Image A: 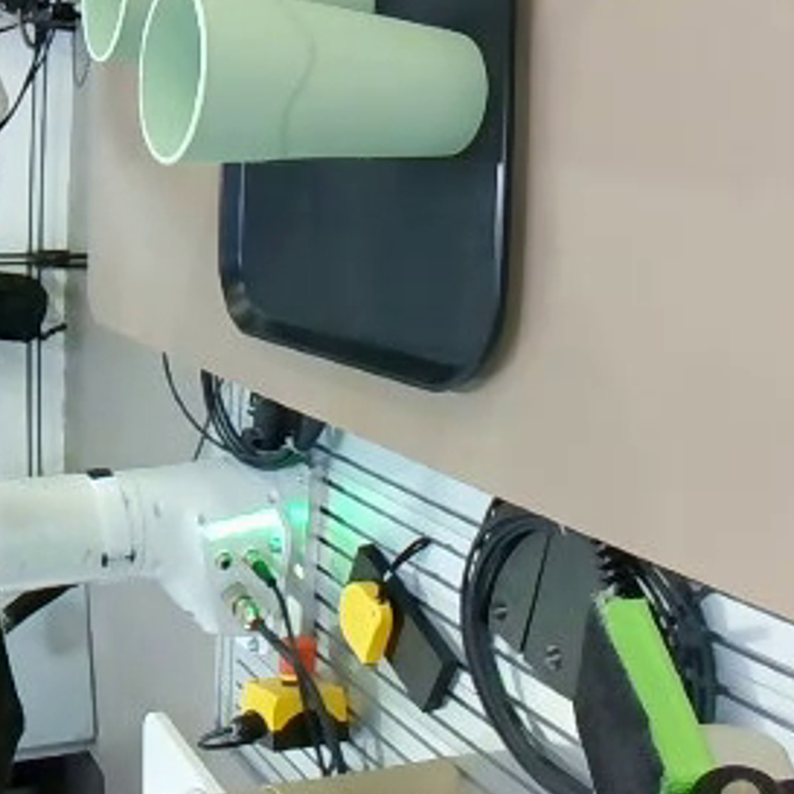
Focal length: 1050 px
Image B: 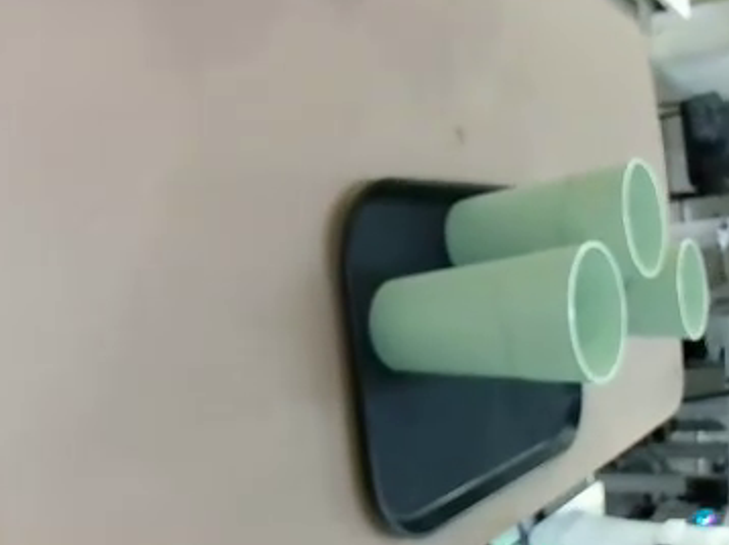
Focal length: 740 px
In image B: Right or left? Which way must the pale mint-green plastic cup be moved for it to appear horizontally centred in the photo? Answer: left
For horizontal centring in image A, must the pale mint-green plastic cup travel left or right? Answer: right
